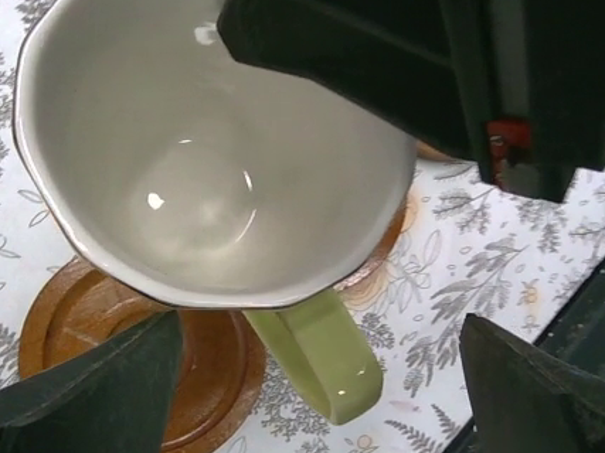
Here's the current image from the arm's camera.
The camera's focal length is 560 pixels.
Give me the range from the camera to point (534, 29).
6.7 centimeters.
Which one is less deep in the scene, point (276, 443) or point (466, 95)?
Point (466, 95).
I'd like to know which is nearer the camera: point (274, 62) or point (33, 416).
Point (33, 416).
